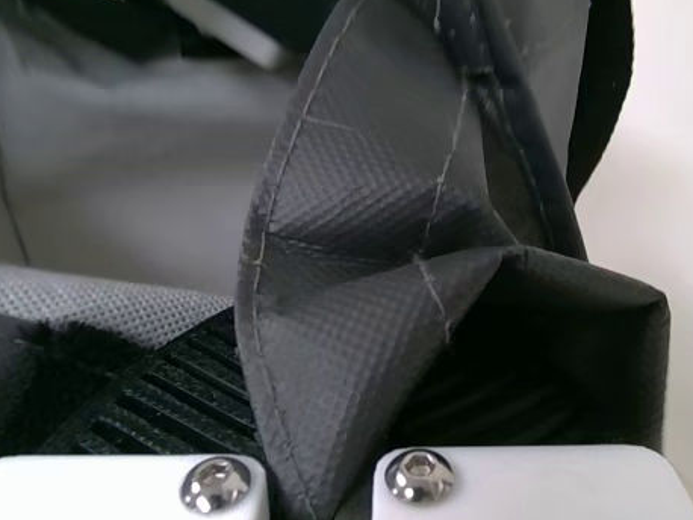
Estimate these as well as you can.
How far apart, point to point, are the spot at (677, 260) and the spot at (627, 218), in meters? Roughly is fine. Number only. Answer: 0.04
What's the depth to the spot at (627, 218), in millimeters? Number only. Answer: 364
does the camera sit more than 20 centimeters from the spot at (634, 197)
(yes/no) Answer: yes
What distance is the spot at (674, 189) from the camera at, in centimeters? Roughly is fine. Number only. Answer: 34
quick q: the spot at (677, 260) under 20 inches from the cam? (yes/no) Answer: yes
